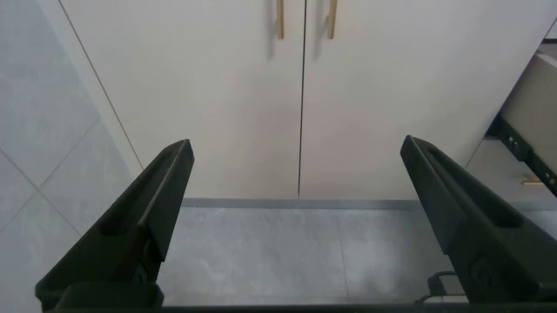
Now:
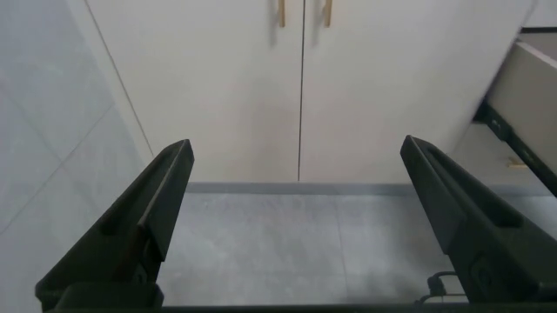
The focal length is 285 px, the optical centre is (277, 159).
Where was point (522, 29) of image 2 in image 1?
[544, 40]
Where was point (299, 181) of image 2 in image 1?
[299, 197]
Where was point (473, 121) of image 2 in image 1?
[487, 136]
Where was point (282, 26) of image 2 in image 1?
[281, 38]
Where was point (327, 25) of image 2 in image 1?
[331, 37]
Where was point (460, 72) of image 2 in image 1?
[474, 85]
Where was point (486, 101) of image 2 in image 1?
[500, 115]
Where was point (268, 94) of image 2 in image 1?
[266, 108]
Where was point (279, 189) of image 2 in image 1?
[278, 202]
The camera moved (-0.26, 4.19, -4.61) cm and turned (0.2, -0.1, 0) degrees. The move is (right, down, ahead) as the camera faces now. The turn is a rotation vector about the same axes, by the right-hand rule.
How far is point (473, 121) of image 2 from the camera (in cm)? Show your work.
Same point in image 1: (487, 136)
Lens distortion: small
Corrected for the turn = (487, 136) rotated by (-0.2, 0.1, 0) degrees = (488, 137)
Parallax in y = 137 - 121 = 16 px
Pixels from centre = 137 - 159 = -22 px
Depth = (focal length * move down - pixels from centre * move ahead) / parallax = (285 * 4.19 - (-22) * (-4.61)) / 16 = (1194.15 - 101.42) / 16 = 1092.73 / 16 = 68.3 cm
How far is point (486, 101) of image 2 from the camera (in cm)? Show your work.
Same point in image 1: (500, 115)
Lens distortion: small
Corrected for the turn = (500, 115) rotated by (-0.2, 0.1, 0) degrees = (501, 116)
Parallax in x = 501 - 486 = 15 px
Pixels from centre = 501 - 277 = 224 px
Depth = (focal length * move right - pixels from centre * move ahead) / parallax = (285 * (-0.26) - 224 * (-4.61)) / 15 = (-74.1 - (-1032.64)) / 15 = 958.54 / 15 = 63.9 cm
